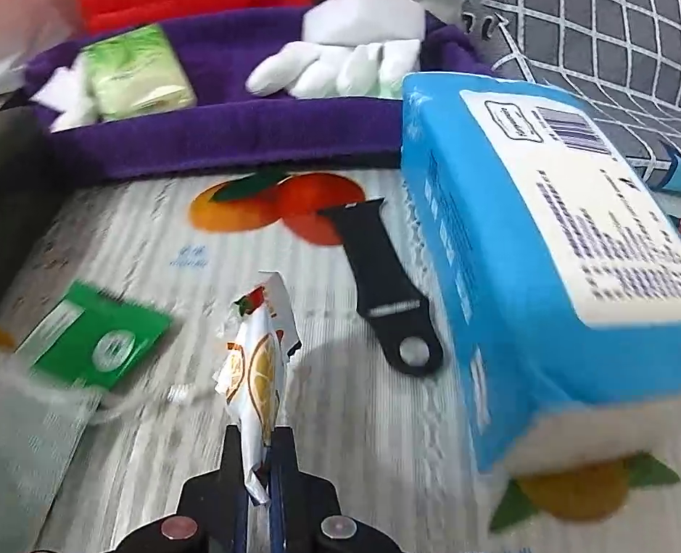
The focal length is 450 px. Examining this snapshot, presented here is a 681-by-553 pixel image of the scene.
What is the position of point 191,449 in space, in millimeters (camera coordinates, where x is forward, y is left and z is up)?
(128, 46, -55)

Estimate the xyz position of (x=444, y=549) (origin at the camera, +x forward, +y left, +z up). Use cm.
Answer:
(11.0, -3.4, -7.7)

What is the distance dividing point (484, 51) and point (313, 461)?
0.945ft

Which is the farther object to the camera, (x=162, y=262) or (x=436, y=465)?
(x=162, y=262)

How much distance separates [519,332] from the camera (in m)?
0.10

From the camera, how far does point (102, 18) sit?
34.5cm

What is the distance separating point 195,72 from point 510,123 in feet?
0.84

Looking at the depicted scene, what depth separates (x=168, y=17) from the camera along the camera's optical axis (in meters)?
0.35

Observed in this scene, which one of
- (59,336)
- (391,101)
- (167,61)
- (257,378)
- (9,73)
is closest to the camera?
(257,378)

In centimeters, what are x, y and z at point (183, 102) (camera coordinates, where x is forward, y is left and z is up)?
(23.9, 8.8, 10.5)

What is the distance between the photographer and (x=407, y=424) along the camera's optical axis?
5.46 inches

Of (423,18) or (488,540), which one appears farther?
(423,18)

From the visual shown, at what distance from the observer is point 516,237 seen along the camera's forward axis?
115 millimetres

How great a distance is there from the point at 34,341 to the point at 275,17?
322mm

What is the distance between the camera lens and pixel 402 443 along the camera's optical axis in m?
0.13

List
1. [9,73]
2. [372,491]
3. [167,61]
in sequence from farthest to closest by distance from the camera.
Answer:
[9,73] → [167,61] → [372,491]

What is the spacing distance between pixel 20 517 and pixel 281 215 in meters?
0.17

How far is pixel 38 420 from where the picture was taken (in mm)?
127

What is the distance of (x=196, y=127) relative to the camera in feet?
0.66

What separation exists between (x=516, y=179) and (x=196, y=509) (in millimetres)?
125

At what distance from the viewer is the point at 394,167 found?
9.01 inches

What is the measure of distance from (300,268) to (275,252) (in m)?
0.01

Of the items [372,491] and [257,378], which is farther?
[372,491]
